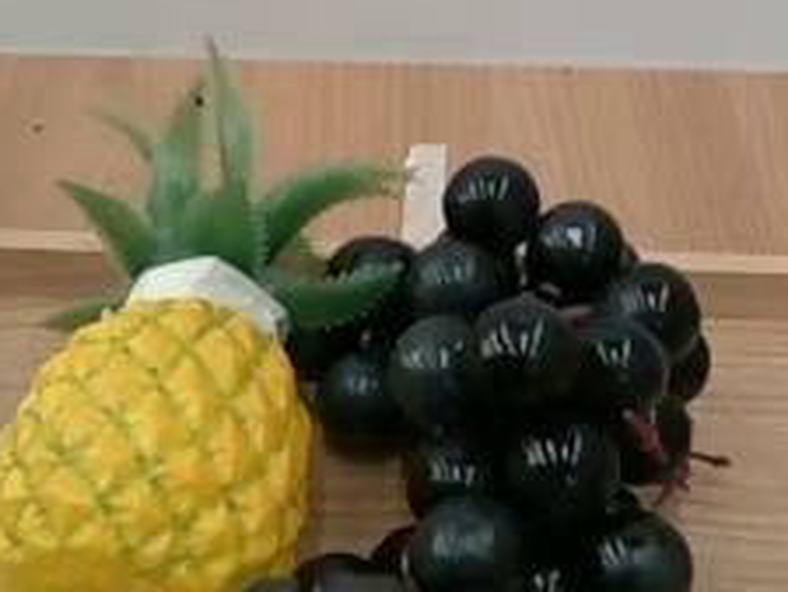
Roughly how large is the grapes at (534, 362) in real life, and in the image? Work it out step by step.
True span ≈ 2.0 cm
Endpoints: (473, 328), (571, 383)
Span in pixels = sqrt((571 - 473)^2 + (383 - 328)^2) = 112 px
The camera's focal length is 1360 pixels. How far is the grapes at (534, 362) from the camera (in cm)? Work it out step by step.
Distance from the camera = focal length * true span / span in pixels = 1360 * 2.0 / 112 = 24.3 cm
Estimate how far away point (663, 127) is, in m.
0.453
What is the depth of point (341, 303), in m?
0.285
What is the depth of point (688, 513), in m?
0.296
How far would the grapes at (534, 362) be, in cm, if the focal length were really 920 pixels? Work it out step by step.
Distance from the camera = focal length * true span / span in pixels = 920 * 2.0 / 112 = 16.4 cm
